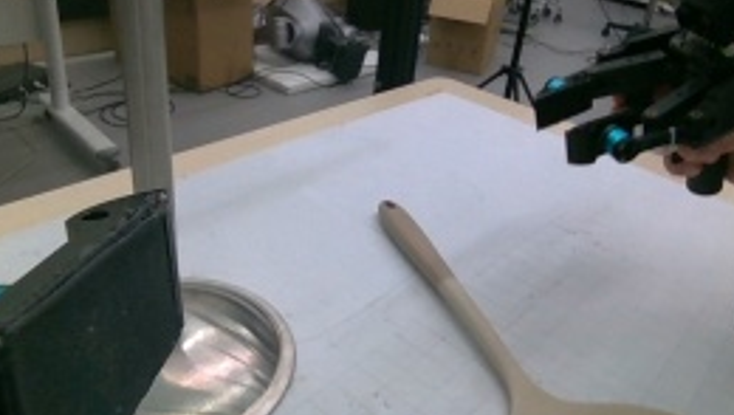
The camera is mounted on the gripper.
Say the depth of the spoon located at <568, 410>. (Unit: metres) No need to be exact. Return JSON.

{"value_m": 0.36}

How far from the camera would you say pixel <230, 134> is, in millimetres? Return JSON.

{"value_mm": 2019}

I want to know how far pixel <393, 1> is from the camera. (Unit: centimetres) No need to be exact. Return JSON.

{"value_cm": 173}

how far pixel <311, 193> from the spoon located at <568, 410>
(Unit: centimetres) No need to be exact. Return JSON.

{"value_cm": 29}

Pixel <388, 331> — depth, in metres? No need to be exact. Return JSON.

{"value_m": 0.41}

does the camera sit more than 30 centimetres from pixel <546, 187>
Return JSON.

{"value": true}

